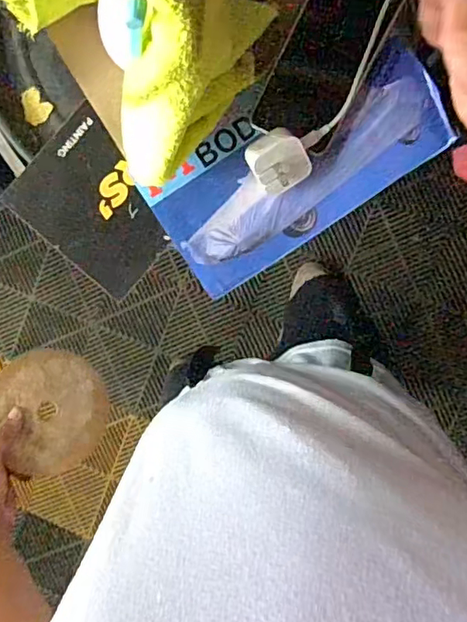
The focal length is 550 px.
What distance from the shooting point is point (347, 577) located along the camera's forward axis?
25.6 cm

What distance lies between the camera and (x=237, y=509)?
1.083ft

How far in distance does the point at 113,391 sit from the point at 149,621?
1294 millimetres

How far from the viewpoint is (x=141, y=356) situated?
1543mm

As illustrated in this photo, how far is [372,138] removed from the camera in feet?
1.597

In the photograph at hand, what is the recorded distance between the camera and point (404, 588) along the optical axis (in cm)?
24.6

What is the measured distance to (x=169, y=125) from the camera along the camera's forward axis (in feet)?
1.266

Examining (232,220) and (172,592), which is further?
(232,220)

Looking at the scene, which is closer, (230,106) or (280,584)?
(280,584)

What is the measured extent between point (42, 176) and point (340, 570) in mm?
1450

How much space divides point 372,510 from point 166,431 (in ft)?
0.732

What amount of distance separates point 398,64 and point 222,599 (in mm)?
429

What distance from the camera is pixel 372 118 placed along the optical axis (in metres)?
0.486

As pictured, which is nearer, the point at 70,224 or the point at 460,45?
the point at 460,45

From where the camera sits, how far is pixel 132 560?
0.333 m

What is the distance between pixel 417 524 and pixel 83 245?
1402mm

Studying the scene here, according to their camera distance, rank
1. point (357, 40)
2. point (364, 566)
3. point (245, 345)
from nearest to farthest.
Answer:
point (364, 566) → point (357, 40) → point (245, 345)

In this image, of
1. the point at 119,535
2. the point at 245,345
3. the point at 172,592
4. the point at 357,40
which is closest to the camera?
the point at 172,592

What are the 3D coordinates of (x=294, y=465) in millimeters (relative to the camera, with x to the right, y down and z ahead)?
(35, 92, 348)

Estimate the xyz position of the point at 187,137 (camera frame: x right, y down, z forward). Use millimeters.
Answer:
(-42, -157, 476)

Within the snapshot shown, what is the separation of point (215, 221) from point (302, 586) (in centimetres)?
32.3

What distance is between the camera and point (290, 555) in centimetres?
28.0

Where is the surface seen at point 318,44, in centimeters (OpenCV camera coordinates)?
(7.6, -24.5, 48.7)
